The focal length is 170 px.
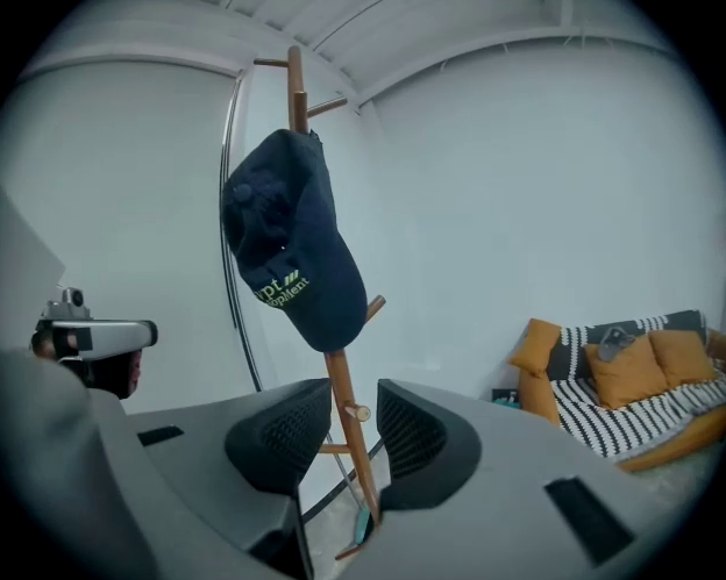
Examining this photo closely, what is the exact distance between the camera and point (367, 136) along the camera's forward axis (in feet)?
3.920

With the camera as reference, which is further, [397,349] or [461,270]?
[397,349]

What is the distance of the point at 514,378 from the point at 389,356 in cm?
88.7

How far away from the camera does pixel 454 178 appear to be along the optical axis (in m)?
0.941

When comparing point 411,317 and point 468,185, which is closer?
point 468,185

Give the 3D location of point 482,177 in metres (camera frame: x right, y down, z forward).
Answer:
(0.736, -0.692, 0.844)

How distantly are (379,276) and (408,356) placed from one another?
690mm

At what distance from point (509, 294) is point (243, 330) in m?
1.417

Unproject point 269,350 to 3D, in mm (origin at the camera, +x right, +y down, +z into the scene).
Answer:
(-315, 205, 532)

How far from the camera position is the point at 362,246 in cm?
100.4

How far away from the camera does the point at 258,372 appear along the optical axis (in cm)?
67.8

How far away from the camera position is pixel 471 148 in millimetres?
826

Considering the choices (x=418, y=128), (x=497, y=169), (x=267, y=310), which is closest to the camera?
(x=267, y=310)

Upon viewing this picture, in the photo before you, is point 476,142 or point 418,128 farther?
point 418,128

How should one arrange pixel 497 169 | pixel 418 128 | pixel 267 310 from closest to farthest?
pixel 267 310 < pixel 497 169 < pixel 418 128

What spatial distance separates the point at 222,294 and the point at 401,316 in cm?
114.0

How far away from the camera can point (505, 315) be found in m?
0.905

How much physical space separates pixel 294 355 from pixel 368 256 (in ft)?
2.244

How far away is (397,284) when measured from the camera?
1.300 m

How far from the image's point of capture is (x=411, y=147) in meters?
1.038

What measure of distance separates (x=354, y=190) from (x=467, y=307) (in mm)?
1032

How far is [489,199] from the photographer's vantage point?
85.4 centimetres

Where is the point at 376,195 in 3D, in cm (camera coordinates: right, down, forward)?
(10.0, -69.4, 119.2)
